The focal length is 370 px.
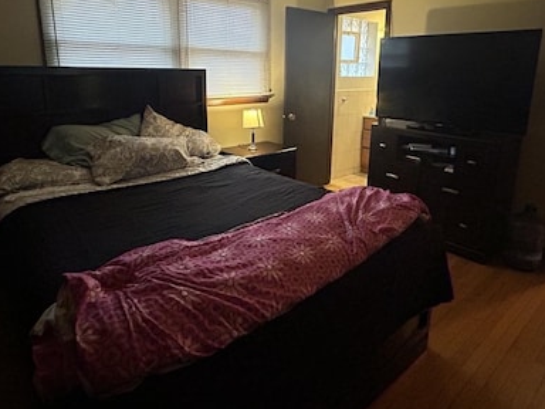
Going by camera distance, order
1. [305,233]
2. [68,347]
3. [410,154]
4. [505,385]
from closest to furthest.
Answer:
[68,347]
[305,233]
[505,385]
[410,154]

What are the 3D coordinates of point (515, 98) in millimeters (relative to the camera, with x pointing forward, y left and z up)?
(2552, -1769, 781)

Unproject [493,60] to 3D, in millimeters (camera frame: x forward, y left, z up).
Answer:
(2579, -1645, 1083)

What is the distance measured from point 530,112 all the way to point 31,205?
3.42 m

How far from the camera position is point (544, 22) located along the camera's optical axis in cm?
254

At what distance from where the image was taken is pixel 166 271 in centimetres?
122

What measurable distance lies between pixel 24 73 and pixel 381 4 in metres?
3.19

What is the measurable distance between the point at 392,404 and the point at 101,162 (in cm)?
210

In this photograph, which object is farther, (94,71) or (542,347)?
(94,71)

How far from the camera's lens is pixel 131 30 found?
284 cm

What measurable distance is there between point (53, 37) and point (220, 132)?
5.22 feet

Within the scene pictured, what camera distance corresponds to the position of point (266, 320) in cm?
118

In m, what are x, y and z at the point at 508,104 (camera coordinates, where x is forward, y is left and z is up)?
(2.59, -1.74, 0.75)

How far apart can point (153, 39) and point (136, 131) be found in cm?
83

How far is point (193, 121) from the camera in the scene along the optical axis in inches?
127

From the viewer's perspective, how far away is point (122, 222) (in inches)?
72.4

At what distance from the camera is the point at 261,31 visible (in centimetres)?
357

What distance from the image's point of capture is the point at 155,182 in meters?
2.44

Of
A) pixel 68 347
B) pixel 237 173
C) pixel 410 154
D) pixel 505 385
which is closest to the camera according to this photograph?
pixel 68 347

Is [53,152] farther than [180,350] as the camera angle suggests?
Yes

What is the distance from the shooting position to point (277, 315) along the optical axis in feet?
3.98

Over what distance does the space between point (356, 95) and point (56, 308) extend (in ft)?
14.7
